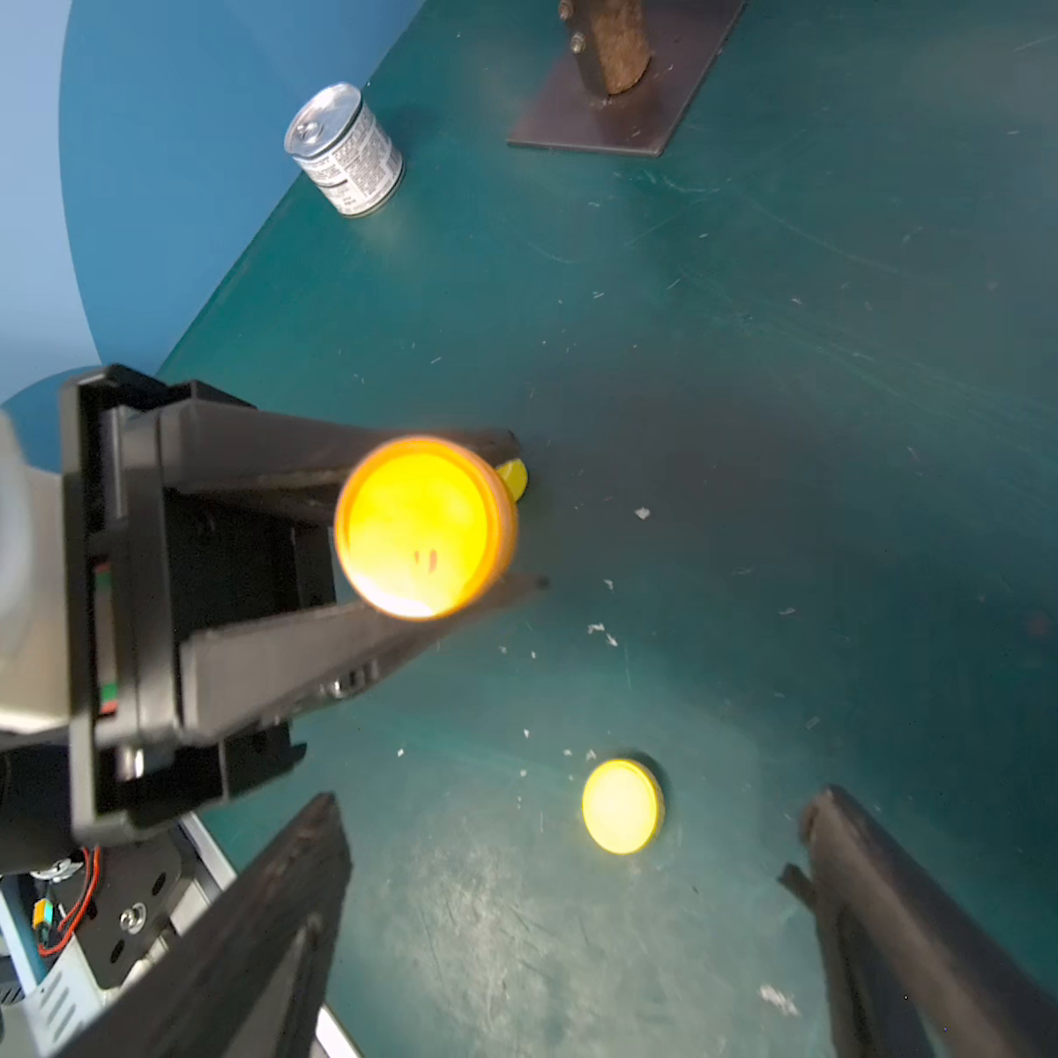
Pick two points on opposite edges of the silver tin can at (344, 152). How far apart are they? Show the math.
Actual span: about 7.0 cm
Edge pixels: (313, 180), (378, 123)
Span in the image = sqrt((378 - 313)^2 + (180 - 123)^2) = 86 px
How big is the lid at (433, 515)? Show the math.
Actual span: about 3.4 cm
Edge pixels: (355, 588), (488, 465)
Span in the image = sqrt((488 - 355)^2 + (588 - 465)^2) = 181 px
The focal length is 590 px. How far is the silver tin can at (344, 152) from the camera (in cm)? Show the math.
Distance = focal length * actual span / span in the image = 590 * 7.0 / 86 = 48.0 cm
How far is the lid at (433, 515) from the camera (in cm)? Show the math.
Distance = focal length * actual span / span in the image = 590 * 3.4 / 181 = 11.1 cm
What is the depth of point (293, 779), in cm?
32.9
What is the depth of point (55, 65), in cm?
45.5
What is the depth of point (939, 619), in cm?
24.7
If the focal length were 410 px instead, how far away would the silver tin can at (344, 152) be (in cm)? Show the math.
Distance = focal length * actual span / span in the image = 410 * 7.0 / 86 = 33.4 cm
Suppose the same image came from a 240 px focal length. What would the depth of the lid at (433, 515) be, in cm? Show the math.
Distance = focal length * actual span / span in the image = 240 * 3.4 / 181 = 4.5 cm
